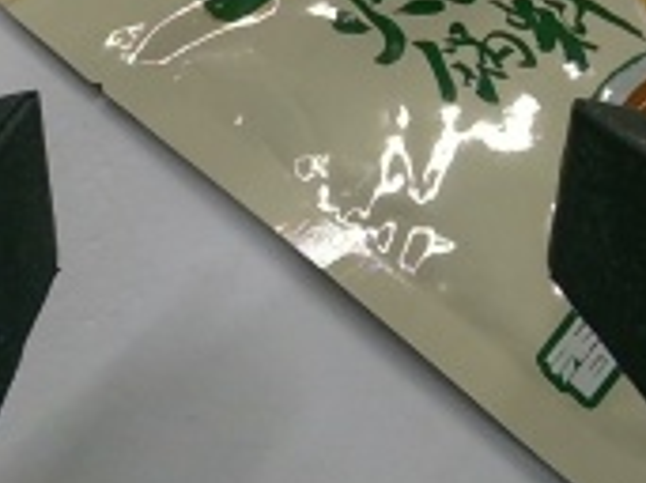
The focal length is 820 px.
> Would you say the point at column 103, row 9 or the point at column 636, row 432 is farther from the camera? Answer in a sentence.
In terms of distance to the camera, between the point at column 103, row 9 and the point at column 636, row 432 the larger belongs to the point at column 103, row 9.
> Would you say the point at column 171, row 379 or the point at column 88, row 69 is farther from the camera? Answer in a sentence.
In terms of distance to the camera, between the point at column 171, row 379 and the point at column 88, row 69 the larger belongs to the point at column 88, row 69.
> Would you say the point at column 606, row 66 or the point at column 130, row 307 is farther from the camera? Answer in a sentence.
In terms of distance to the camera, between the point at column 606, row 66 and the point at column 130, row 307 the larger belongs to the point at column 606, row 66.
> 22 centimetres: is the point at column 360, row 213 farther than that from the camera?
No
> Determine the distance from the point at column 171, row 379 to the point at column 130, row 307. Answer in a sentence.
The Euclidean distance from the point at column 171, row 379 to the point at column 130, row 307 measures 1.4 centimetres.
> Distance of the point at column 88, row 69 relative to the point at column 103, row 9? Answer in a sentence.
The distance of the point at column 103, row 9 from the point at column 88, row 69 is about 1.5 centimetres.
